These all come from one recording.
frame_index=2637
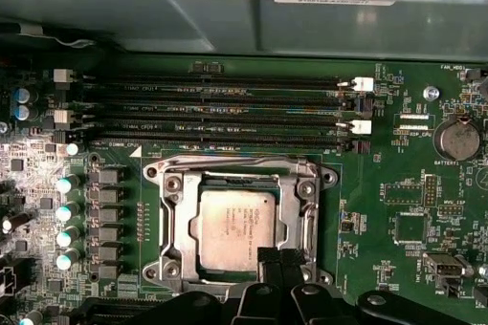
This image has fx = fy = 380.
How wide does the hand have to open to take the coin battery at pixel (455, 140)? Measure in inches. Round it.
About 1 inch.

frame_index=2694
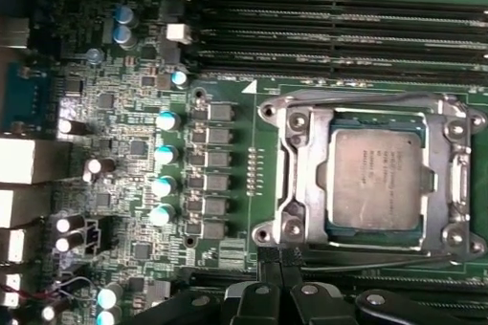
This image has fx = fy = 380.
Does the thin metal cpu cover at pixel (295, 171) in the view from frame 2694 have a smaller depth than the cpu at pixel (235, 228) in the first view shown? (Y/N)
Y.

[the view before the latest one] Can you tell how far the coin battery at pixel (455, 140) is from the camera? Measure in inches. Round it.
About 8 inches.

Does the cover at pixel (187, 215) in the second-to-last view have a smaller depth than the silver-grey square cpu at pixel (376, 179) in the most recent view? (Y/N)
N.

